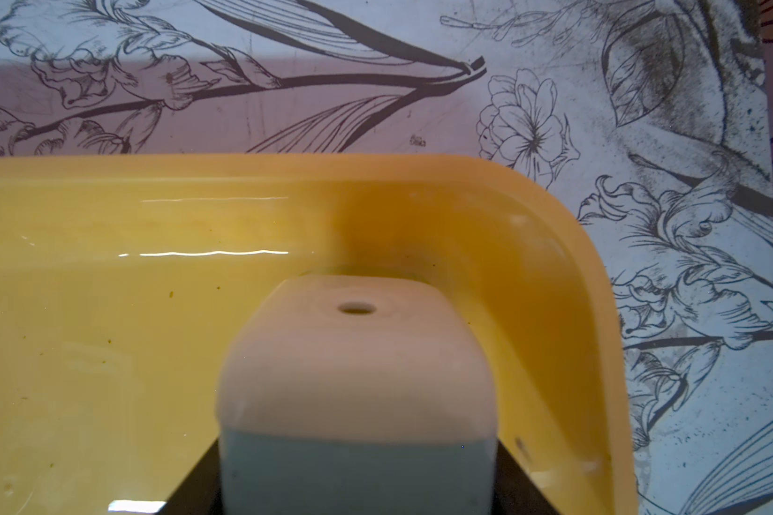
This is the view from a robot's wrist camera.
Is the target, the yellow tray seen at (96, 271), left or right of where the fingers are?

left

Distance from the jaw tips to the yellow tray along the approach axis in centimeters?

about 7.1 cm

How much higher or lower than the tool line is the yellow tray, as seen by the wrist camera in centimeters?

up: 0.5 cm

